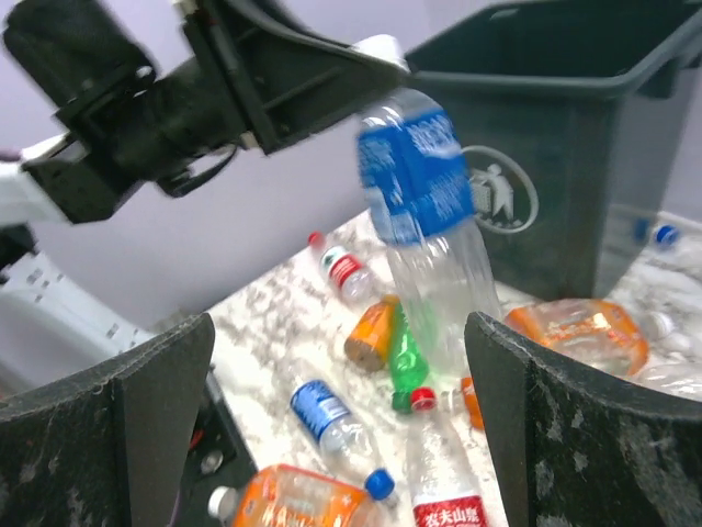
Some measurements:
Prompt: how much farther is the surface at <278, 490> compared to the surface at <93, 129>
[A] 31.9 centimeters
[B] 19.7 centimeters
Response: B

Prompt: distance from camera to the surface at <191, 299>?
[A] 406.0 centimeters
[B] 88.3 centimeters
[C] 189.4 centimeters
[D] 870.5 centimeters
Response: B

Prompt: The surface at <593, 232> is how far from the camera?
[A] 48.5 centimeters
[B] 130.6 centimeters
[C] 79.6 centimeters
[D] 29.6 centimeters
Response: A

